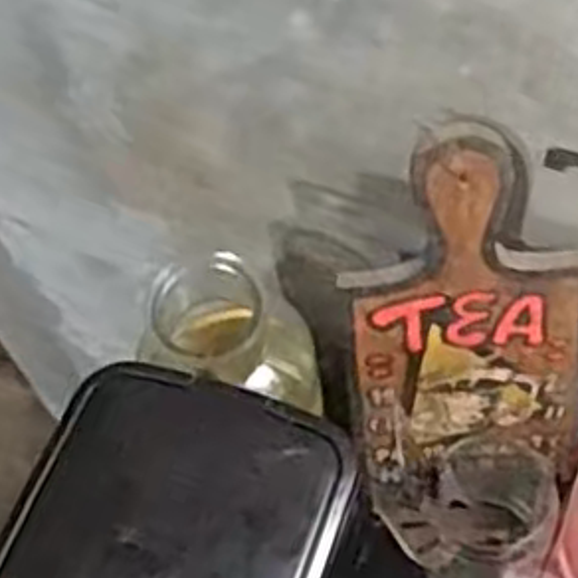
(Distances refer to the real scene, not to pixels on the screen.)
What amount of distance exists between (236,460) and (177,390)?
4.3 centimetres

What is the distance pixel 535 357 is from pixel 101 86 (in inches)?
11.69

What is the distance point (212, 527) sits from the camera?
499mm

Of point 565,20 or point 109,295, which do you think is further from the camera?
point 109,295

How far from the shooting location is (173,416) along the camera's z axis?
1.718 feet

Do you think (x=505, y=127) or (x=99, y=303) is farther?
(x=99, y=303)

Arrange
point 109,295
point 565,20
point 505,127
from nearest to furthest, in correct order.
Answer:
point 565,20 → point 505,127 → point 109,295

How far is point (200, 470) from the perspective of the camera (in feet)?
1.680

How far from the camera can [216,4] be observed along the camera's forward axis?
573 millimetres

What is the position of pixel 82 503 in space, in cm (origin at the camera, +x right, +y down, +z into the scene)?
(-8.8, 9.2, 51.1)

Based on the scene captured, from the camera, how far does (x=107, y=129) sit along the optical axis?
2.408 feet

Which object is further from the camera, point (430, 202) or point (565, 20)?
point (430, 202)

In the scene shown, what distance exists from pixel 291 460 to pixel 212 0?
0.228 metres

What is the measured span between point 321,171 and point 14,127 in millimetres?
235

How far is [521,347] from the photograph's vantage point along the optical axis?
2.158ft

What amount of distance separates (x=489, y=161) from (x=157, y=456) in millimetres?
212

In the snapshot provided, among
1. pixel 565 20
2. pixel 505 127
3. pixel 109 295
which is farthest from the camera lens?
pixel 109 295

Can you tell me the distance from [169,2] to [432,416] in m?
0.287

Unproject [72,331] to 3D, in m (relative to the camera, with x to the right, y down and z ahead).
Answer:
(-0.190, 0.037, 1.055)

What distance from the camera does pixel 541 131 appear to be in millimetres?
549

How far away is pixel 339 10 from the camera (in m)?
0.538

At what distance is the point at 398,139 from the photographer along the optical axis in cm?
60.6

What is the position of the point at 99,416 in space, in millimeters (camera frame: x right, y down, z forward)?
(-83, 57, 528)
